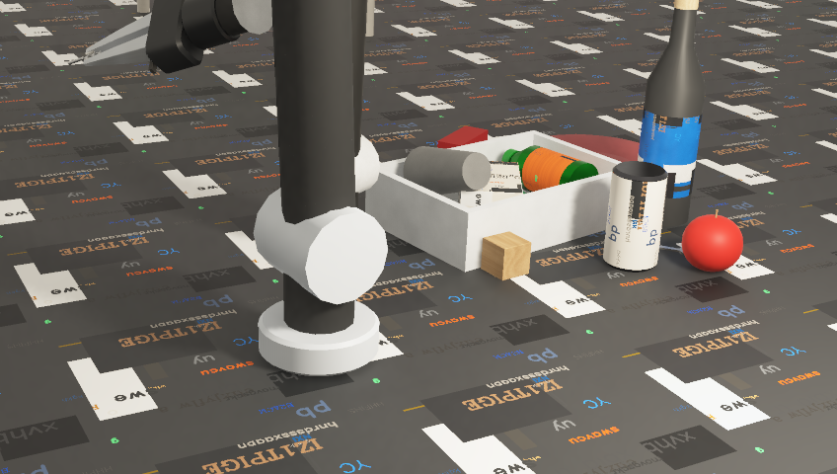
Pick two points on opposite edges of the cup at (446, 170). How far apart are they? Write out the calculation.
True size ≈ 5.5 cm
Edges: (444, 193), (449, 149)
Size in pixels = √((449 − 444)² + (193 − 149)²) = 44 px
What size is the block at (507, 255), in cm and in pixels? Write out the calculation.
True size ≈ 5.7 cm
Edges: (481, 254), (530, 257)
Size in pixels = √((530 − 481)² + (257 − 254)²) = 49 px
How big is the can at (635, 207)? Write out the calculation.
True size ≈ 13.1 cm
Edges: (629, 270), (641, 162)
Size in pixels = √((641 − 629)² + (270 − 162)²) = 109 px
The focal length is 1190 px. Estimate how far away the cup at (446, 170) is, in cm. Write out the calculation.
Depth = focal length × true size ÷ size in pixels = 1190 × 5.5 ÷ 44 = 148.8 cm
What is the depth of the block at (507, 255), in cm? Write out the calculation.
Depth = focal length × true size ÷ size in pixels = 1190 × 5.7 ÷ 49 = 138.4 cm
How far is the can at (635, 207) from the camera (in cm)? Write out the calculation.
Depth = focal length × true size ÷ size in pixels = 1190 × 13.1 ÷ 109 = 143.0 cm
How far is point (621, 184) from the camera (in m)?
1.396
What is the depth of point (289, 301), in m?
1.169
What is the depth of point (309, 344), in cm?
114.8
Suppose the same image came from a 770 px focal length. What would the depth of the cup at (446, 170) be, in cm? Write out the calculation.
Depth = focal length × true size ÷ size in pixels = 770 × 5.5 ÷ 44 = 96.2 cm
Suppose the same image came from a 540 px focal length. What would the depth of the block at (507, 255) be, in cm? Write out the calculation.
Depth = focal length × true size ÷ size in pixels = 540 × 5.7 ÷ 49 = 62.8 cm
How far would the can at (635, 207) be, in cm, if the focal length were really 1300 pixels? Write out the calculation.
Depth = focal length × true size ÷ size in pixels = 1300 × 13.1 ÷ 109 = 156.2 cm
